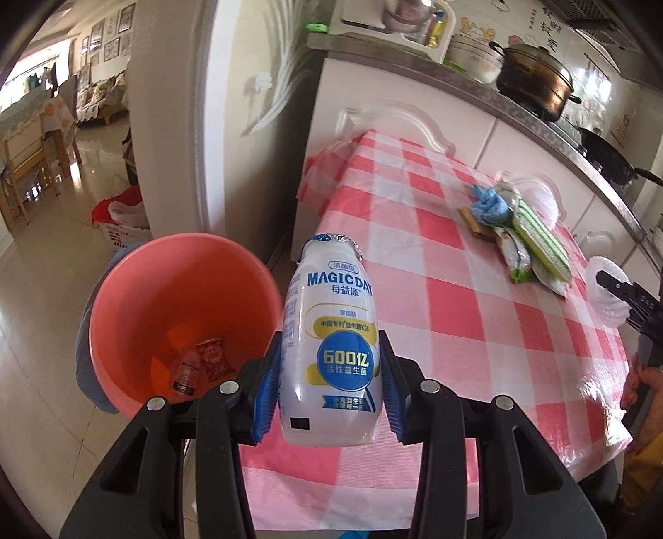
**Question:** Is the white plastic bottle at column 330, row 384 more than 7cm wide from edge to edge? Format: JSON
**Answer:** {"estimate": false}

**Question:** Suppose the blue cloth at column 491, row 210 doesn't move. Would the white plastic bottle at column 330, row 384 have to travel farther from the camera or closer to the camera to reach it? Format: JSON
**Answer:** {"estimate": "farther"}

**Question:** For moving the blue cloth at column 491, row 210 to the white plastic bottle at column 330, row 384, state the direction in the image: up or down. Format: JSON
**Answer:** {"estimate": "down"}

